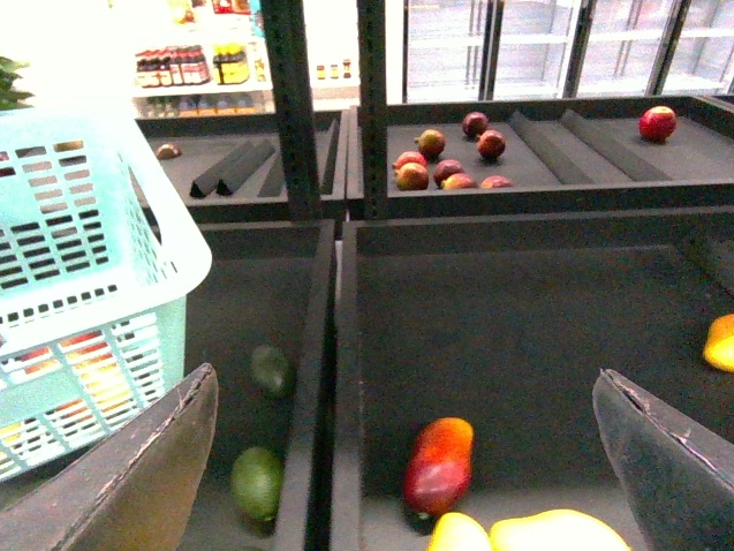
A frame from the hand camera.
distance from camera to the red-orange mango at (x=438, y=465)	18.9 inches
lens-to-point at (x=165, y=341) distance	12.8 inches
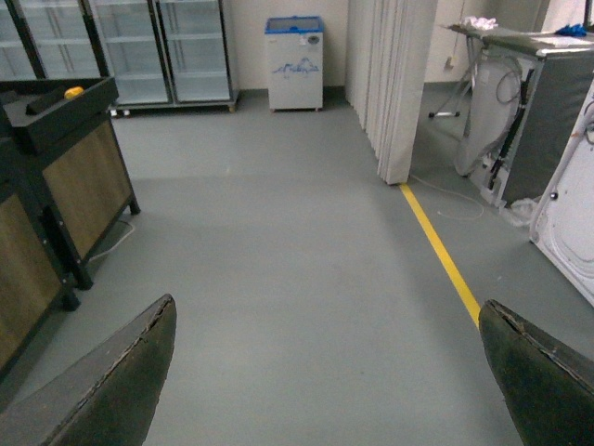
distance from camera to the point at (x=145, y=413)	3.3 inches
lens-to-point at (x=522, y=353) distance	3.2 inches
